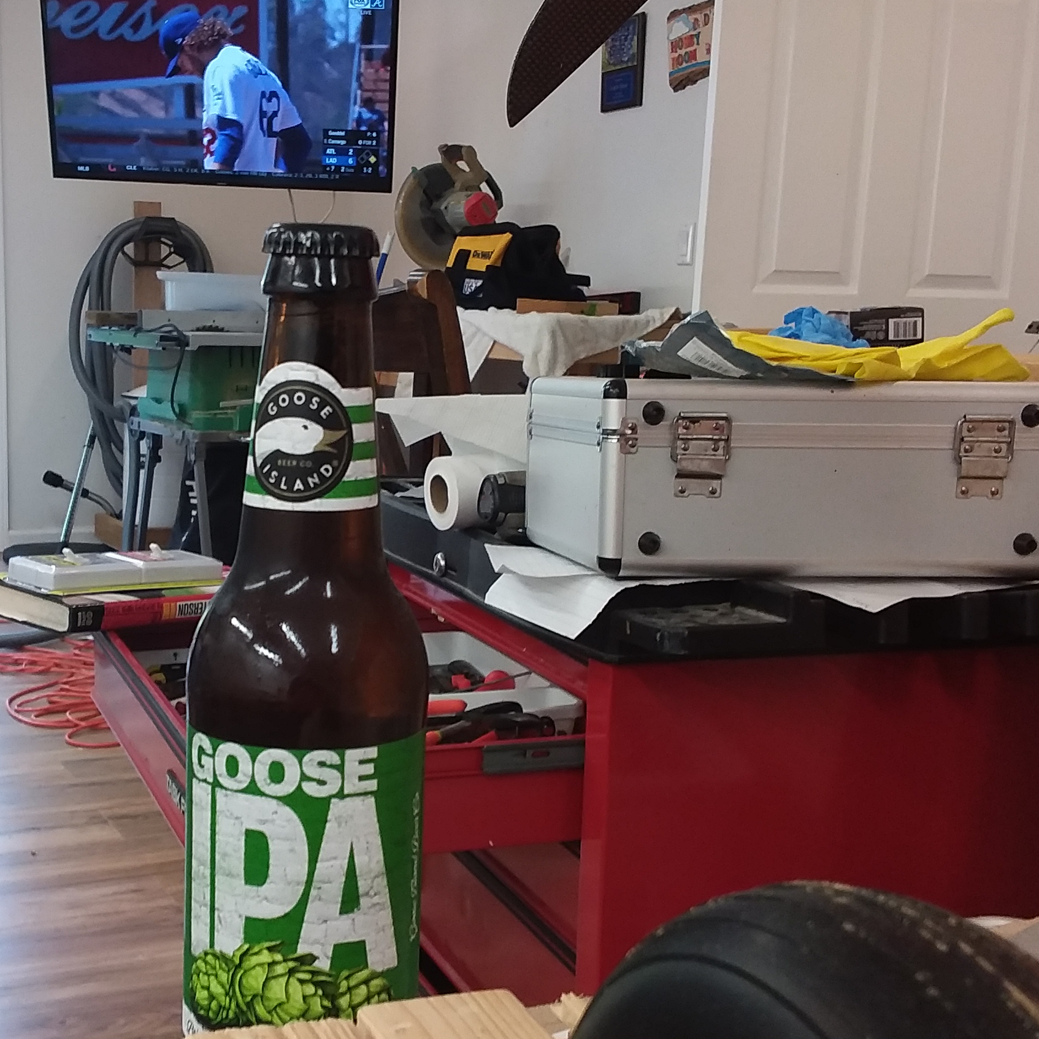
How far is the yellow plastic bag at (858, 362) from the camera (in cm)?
129.0
